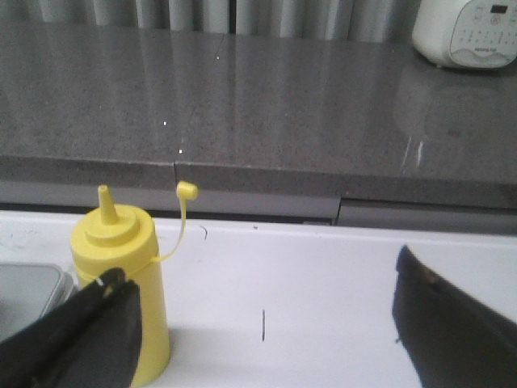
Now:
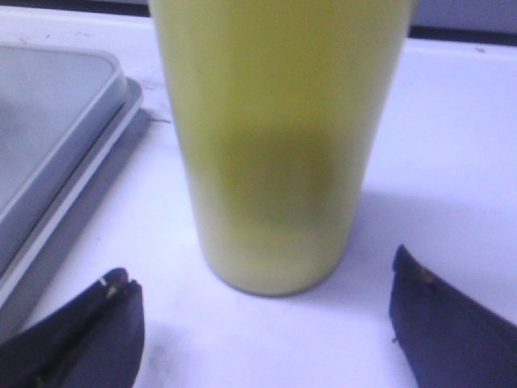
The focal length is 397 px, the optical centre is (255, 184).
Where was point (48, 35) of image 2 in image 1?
[11, 234]
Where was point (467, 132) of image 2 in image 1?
[237, 280]
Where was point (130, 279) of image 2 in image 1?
on the gripper
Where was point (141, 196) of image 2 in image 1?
hidden
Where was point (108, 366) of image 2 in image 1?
on the gripper
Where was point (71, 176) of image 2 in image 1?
hidden
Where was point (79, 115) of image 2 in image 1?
[45, 306]
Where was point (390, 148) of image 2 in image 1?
[199, 294]
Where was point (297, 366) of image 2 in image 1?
out of view
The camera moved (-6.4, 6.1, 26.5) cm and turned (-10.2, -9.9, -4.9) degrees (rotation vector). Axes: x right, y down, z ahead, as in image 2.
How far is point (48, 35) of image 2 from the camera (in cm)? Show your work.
Match in image 1: (11, 234)
Lens distortion: small
Corrected for the turn = (11, 234) rotated by (10.2, 9.9, 4.9) degrees = (97, 145)
Shift in y = 145 - 35 = 110 px
Pixels from centre = 145 - 184 = -39 px
Depth = (focal length · move down - pixels from centre · move ahead) / shift = (397 · 6.1 - (-39) · 26.5) / 110 = (2421.7 - (-1033.5)) / 110 = 3455.2 / 110 = 31.4 cm
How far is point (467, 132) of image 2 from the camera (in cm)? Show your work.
Match in image 1: (237, 280)
Lens distortion: small
Corrected for the turn = (237, 280) rotated by (10.2, 9.9, 4.9) degrees = (301, 209)
Shift in x = 301 - 467 = -166 px
Pixels from centre = 301 - 255 = 46 px
Depth = (focal length · move right - pixels from centre · move ahead) / shift = (397 · (-6.4) - 46 · 26.5) / (-166) = (-2540.8 - 1219) / (-166) = -3759.8 / (-166) = 22.6 cm
